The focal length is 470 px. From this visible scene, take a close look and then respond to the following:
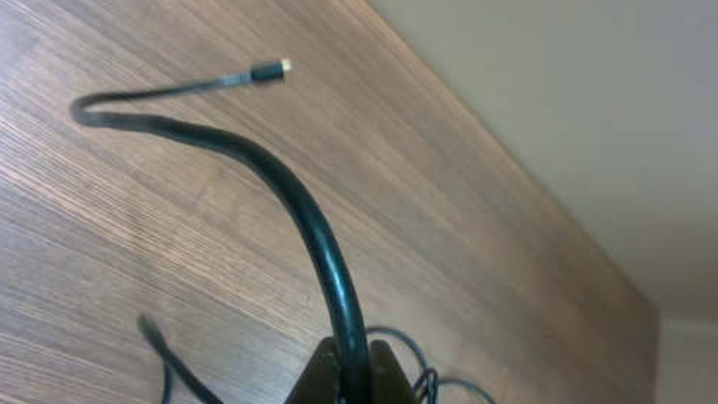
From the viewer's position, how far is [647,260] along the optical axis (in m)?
0.83

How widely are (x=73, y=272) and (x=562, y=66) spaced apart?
535mm

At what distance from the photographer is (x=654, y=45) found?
0.48 metres

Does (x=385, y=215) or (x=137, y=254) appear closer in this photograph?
(x=137, y=254)

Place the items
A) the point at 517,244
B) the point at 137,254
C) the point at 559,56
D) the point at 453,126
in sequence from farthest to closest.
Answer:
the point at 517,244
the point at 453,126
the point at 559,56
the point at 137,254

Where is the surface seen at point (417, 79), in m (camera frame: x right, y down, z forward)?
(0.075, -0.158, 0.607)

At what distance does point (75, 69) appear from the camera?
36.0cm

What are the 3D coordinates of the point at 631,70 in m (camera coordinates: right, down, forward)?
(0.302, -0.145, 0.518)

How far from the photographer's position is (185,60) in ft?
1.37

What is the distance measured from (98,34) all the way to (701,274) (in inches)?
36.70

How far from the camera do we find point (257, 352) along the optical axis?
0.42 meters

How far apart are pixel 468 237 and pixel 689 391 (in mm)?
605

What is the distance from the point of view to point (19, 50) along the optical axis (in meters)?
0.34

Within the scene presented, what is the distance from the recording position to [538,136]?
0.67m

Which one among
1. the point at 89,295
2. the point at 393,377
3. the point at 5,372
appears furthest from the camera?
the point at 89,295

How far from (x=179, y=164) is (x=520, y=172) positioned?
20.27 inches

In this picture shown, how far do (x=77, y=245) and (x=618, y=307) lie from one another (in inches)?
34.46

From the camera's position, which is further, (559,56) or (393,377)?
(559,56)

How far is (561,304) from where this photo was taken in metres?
0.75

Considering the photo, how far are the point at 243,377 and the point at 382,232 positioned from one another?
0.21 metres

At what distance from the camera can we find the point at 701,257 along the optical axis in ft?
2.48

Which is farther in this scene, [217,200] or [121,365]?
[217,200]

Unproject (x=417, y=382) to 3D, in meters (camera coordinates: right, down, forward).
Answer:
(0.066, 0.205, 0.538)
